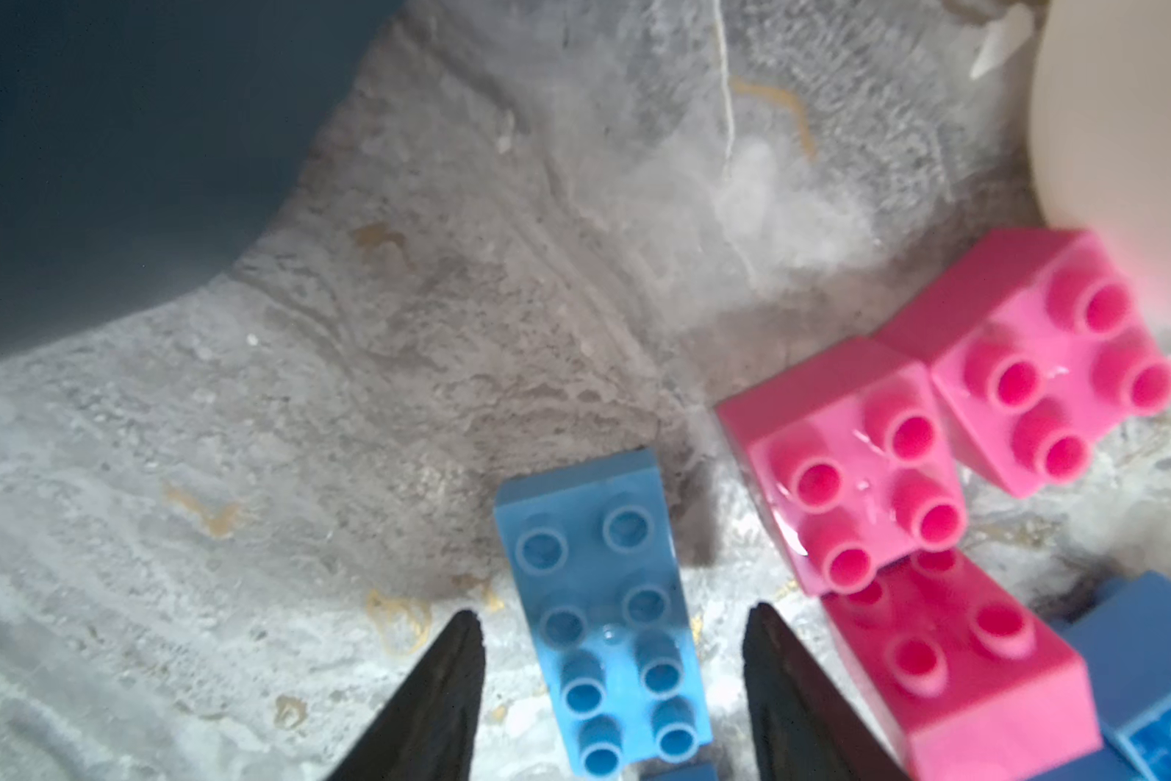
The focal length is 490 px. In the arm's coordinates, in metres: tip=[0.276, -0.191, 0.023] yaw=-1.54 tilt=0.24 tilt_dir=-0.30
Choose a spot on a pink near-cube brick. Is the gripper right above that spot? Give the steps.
Pink near-cube brick: pixel (834, 433)
Where the gripper would land: (606, 639)
Offset right in the image ≈ 0.038 m
Offset up in the image ≈ 0.040 m
Image right, in the arm's axes = (cos(yaw), sin(yaw)) = (cos(-1.54), sin(-1.54)) = (0.031, -1.000)
Image up, in the arm's axes = (-sin(yaw), cos(yaw)) = (1.000, 0.031)
Move = offset right * image right + offset up * image up = 0.038 * (0.031, -1.000) + 0.040 * (1.000, 0.031) = (0.041, -0.037) m
Goal = tip + move = (0.276, -0.191) + (0.041, -0.037) = (0.317, -0.228) m
Length of the move = sqrt(0.041^2 + (-0.037)^2) = 0.055 m
Lined up (within 0.02 m)? 0.055 >= 0.02, so no
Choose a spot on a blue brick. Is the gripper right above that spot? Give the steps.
Blue brick: pixel (584, 521)
Where the gripper would land: (606, 639)
Offset right in the image ≈ -0.003 m
Offset up in the image ≈ 0.022 m
Image right, in the arm's axes = (cos(yaw), sin(yaw)) = (cos(-1.54), sin(-1.54)) = (0.031, -1.000)
Image up, in the arm's axes = (-sin(yaw), cos(yaw)) = (1.000, 0.031)
Move = offset right * image right + offset up * image up = -0.003 * (0.031, -1.000) + 0.022 * (1.000, 0.031) = (0.022, 0.004) m
Goal = tip + move = (0.276, -0.191) + (0.022, 0.004) = (0.298, -0.187) m
Length of the move = sqrt(0.022^2 + 0.004^2) = 0.022 m
Lined up (within 0.02 m)? 0.022 >= 0.02, so no
